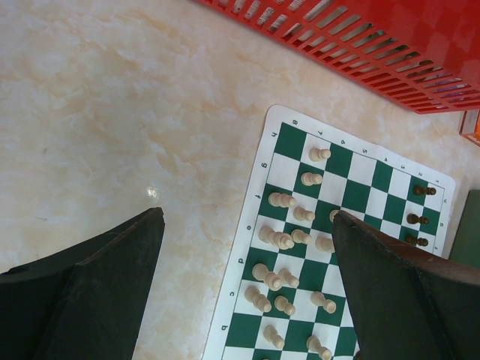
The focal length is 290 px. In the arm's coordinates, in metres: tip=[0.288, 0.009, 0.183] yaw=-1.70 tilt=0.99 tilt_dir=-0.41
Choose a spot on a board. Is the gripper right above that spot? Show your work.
Board: at (369, 183)
Going straight down, the gripper lands at: (185, 207)
Gap right in the image ≈ 0.245 m
Gap up in the image ≈ 0.029 m
Image right, in the arm's axes = (cos(yaw), sin(yaw)) = (cos(-1.70), sin(-1.70)) = (-0.129, -0.992)
Image up, in the arm's axes = (-sin(yaw), cos(yaw)) = (0.992, -0.129)
Move = gap right × image right + gap up × image up = 0.245 × (-0.129, -0.992) + 0.029 × (0.992, -0.129) = (-0.003, -0.247) m
Goal = tip + move = (0.288, 0.009) + (-0.003, -0.247) = (0.285, -0.238) m
Length of the move = √((-0.003)² + (-0.247)²) = 0.247 m
Lined up (within 0.02 m)? 0.247 ≥ 0.02, so no
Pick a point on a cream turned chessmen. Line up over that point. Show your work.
Cream turned chessmen: at (253, 296)
Going straight down, the gripper lands at: (185, 207)
Gap right in the image ≈ 0.073 m
Gap up in the image ≈ -0.097 m
Image right, in the arm's axes = (cos(yaw), sin(yaw)) = (cos(-1.70), sin(-1.70)) = (-0.129, -0.992)
Image up, in the arm's axes = (-sin(yaw), cos(yaw)) = (0.992, -0.129)
Move = gap right × image right + gap up × image up = 0.073 × (-0.129, -0.992) + (-0.097) × (0.992, -0.129) = (-0.106, -0.060) m
Goal = tip + move = (0.288, 0.009) + (-0.106, -0.060) = (0.182, -0.051) m
Length of the move = √((-0.106)² + (-0.060)²) = 0.122 m
Lined up before the move (within 0.02 m)? 0.122 ≥ 0.02, so no
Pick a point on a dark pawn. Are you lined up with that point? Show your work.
Dark pawn: at (418, 190)
Going straight down, the gripper lands at: (185, 207)
Gap right in the image ≈ 0.332 m
Gap up in the image ≈ 0.019 m
Image right, in the arm's axes = (cos(yaw), sin(yaw)) = (cos(-1.70), sin(-1.70)) = (-0.129, -0.992)
Image up, in the arm's axes = (-sin(yaw), cos(yaw)) = (0.992, -0.129)
Move = gap right × image right + gap up × image up = 0.332 × (-0.129, -0.992) + 0.019 × (0.992, -0.129) = (-0.024, -0.332) m
Goal = tip + move = (0.288, 0.009) + (-0.024, -0.332) = (0.264, -0.323) m
Length of the move = √((-0.024)² + (-0.332)²) = 0.333 m
Lined up (within 0.02 m)? 0.333 ≥ 0.02, so no
